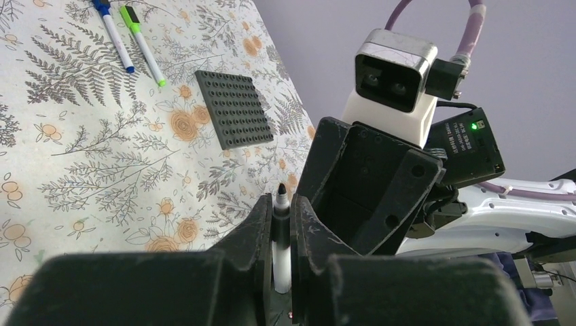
Robot, how far are your fingertips from the pen @ 132,24?
a: 20.2 cm
b: 35.6 cm
b

